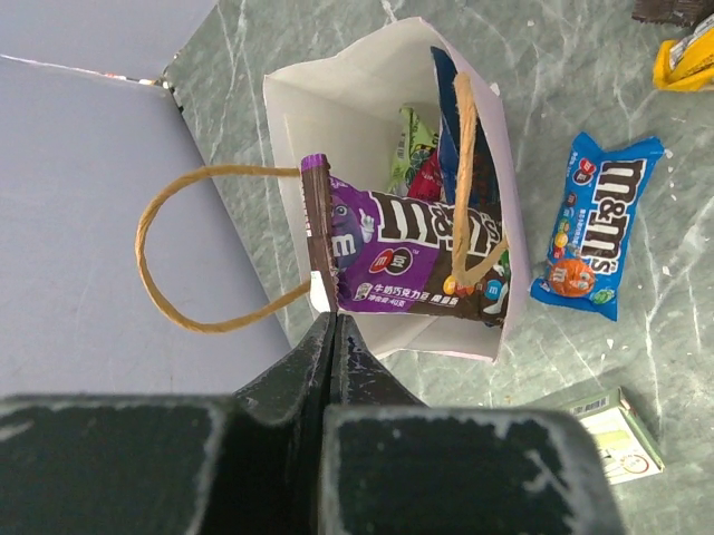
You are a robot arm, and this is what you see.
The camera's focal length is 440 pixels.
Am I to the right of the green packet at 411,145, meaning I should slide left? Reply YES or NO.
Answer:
NO
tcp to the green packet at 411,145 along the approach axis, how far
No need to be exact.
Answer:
20 cm
